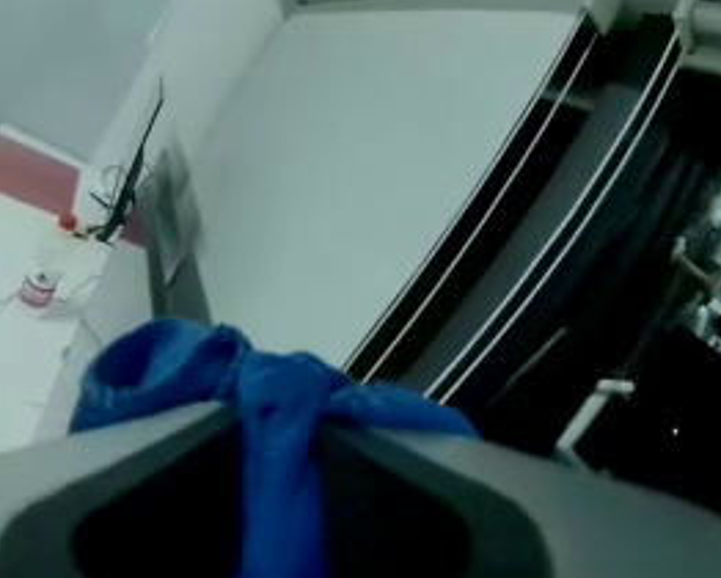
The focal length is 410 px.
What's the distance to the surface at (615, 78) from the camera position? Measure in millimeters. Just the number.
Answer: 522
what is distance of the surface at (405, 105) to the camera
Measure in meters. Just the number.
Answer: 0.715
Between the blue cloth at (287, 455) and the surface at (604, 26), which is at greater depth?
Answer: surface at (604, 26)
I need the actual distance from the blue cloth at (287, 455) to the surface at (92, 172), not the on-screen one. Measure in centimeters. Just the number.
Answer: 160.2
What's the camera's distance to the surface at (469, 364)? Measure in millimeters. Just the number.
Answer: 571
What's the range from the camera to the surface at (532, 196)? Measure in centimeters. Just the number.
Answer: 60.6
